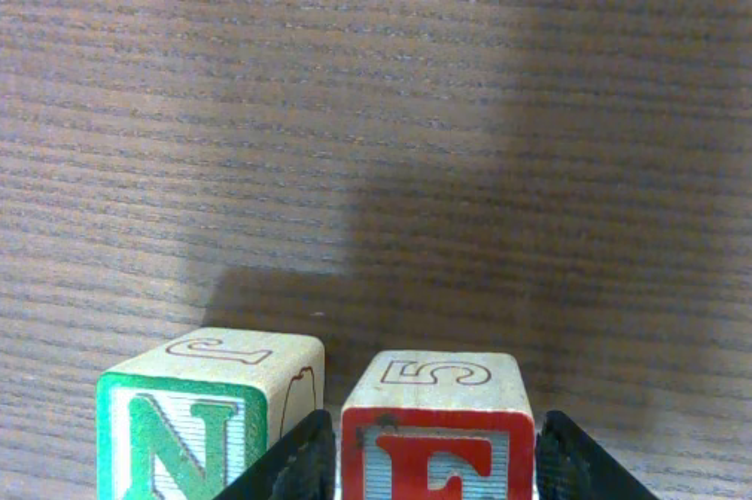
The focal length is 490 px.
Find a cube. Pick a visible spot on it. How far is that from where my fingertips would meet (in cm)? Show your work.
Where the fingertips would meet: at (426, 439), depth ≈ 9.5 cm
Cube: at (204, 399), depth ≈ 7.7 cm
Ahead = object depth - fingertip depth = 7.7 - 9.5 = -1.8 cm
Right of the fingertips ≈ -3.5 cm
Down from the fingertips ≈ -1.3 cm
Total distance = √(ahead² + right² + down²) = √((-1.8)² + (-3.5)² + (-1.3)²) = 4.1 cm
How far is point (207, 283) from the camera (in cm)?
10.6
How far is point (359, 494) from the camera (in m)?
0.07
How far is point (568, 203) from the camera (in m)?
0.10
